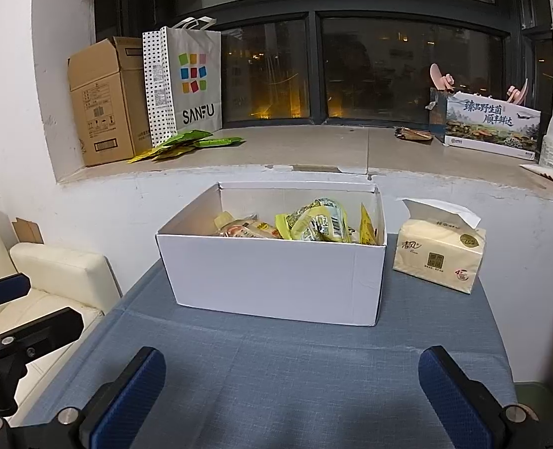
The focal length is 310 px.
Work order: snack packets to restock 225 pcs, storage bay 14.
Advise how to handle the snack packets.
Grip gently, without crushing them.
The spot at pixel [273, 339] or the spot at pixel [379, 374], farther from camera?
The spot at pixel [273, 339].
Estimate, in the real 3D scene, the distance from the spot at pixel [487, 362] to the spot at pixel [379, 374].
14.2 cm.
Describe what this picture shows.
An open white box of packaged snacks sits on a blue-grey covered table beside a pack of tissues, with a window ledge holding a cardboard box, a shopping bag and other items behind it.
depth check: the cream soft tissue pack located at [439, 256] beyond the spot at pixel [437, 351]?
Yes.
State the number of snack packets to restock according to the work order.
The work order lists 225 pcs to restock.
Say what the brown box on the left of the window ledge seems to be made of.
It seems to be made of cardboard.
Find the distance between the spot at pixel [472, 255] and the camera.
36.3 cm.
